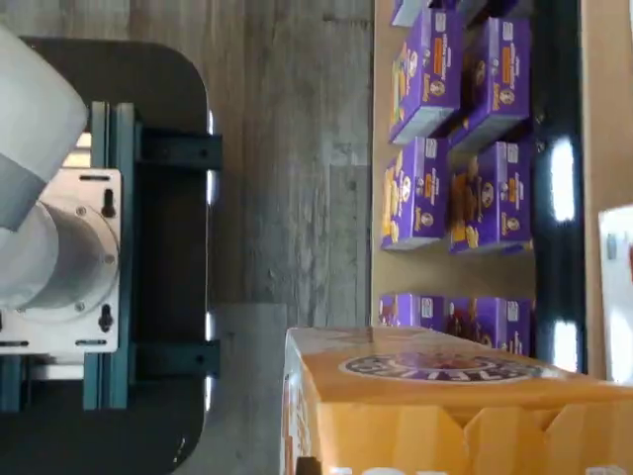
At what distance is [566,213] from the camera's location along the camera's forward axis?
37.2cm

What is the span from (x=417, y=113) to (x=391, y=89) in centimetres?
18.5

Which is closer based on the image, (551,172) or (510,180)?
(551,172)

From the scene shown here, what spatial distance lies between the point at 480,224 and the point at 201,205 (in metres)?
0.410

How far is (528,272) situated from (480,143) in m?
0.236

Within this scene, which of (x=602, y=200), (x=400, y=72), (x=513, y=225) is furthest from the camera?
(x=400, y=72)

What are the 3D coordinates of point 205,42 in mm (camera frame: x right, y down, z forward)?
(-213, -366, 1066)

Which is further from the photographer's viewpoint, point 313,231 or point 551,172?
point 313,231

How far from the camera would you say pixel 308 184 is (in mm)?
1064

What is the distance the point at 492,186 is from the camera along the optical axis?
0.839 meters

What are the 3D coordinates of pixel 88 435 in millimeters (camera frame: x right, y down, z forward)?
(-263, 208, 669)

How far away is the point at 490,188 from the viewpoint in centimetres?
84.2

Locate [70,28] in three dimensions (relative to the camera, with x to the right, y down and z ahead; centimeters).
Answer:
(-44.0, -38.0, 103.9)

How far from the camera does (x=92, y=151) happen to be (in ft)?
2.102

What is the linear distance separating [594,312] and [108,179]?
49.2 centimetres

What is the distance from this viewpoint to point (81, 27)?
1042mm

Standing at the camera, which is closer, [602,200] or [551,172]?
[602,200]

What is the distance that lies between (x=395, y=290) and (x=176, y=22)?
0.608m

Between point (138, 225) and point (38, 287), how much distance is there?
19.9 centimetres

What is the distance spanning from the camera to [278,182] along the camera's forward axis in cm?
105.8

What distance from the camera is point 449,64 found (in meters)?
0.824

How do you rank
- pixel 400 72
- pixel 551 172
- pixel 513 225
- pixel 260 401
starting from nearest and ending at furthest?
pixel 551 172, pixel 513 225, pixel 400 72, pixel 260 401

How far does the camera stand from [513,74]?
0.831 metres
